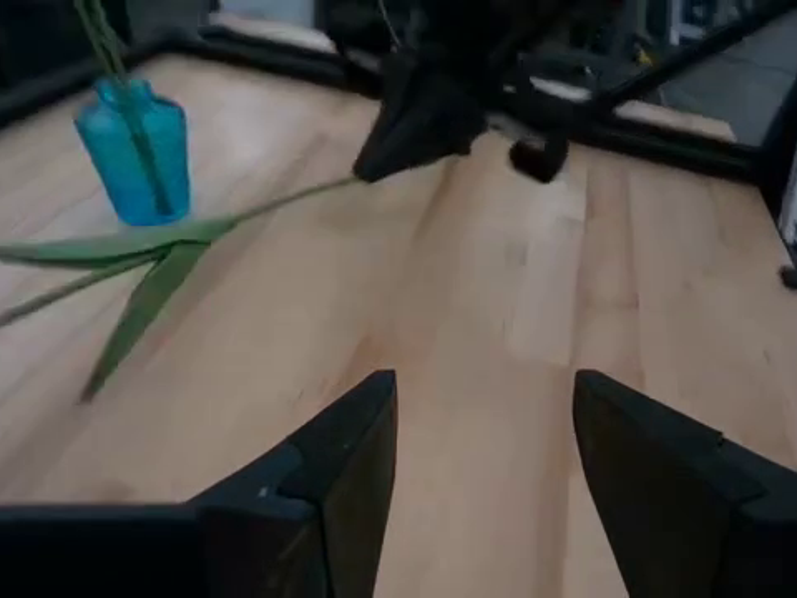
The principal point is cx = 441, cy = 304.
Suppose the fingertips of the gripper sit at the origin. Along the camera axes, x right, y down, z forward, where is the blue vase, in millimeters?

-229, -90, 290

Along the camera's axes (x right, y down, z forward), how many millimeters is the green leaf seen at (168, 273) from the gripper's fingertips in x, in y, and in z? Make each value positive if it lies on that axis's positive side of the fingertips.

-199, -40, 263

